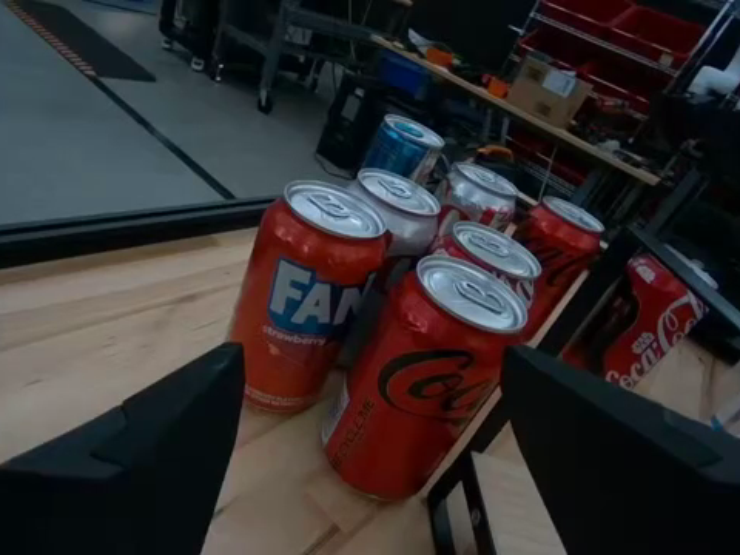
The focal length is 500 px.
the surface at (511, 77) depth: 2.87 m
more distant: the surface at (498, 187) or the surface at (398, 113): The surface at (398, 113)
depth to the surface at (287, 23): 3.37 m
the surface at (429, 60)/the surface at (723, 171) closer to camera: The surface at (723, 171)
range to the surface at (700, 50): 3.09 m
